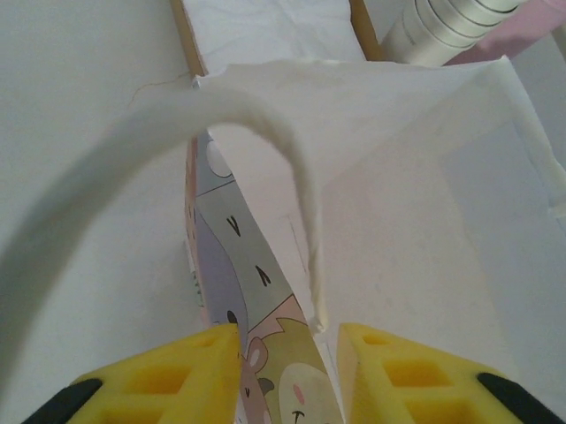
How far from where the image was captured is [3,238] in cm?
29.0

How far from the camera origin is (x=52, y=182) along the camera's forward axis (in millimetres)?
311

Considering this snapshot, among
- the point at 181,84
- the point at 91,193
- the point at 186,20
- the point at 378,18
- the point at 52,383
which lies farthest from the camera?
the point at 378,18

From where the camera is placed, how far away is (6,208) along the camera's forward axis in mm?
295

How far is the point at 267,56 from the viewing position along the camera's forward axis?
1.189ft

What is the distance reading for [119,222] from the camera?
32.1cm

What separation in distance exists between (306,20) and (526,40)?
28.2 centimetres

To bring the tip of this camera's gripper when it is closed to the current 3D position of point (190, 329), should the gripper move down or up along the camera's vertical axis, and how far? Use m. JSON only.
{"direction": "down", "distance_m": 0.074}

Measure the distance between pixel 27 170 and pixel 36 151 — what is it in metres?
0.019

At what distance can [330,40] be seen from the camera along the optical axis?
0.397 metres

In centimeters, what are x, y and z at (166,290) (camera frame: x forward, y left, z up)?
(31.9, 10.8, -7.2)

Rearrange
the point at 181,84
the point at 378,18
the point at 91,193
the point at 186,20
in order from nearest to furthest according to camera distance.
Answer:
the point at 91,193 → the point at 186,20 → the point at 181,84 → the point at 378,18

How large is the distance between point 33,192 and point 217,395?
1.047 feet

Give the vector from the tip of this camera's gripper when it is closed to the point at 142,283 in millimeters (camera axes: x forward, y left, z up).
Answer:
(221, 129, -30)

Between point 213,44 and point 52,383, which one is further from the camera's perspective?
point 213,44

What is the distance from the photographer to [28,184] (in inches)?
12.00

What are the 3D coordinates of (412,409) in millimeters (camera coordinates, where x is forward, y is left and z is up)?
(57, -21, -33)

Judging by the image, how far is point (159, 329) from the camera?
0.310 meters

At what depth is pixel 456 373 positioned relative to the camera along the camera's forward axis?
0.211 feet

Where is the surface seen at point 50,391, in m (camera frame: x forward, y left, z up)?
(0.275, 0.186, -0.144)

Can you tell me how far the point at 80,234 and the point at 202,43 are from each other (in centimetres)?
21.4

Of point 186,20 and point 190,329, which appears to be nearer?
point 190,329

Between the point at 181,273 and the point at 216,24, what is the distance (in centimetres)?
25.1

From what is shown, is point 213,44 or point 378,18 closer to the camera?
point 213,44

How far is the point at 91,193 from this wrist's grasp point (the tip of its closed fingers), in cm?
29.1

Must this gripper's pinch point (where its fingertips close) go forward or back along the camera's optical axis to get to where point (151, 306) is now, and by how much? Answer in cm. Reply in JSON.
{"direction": "forward", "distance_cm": 21.9}

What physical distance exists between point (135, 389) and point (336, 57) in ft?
1.303
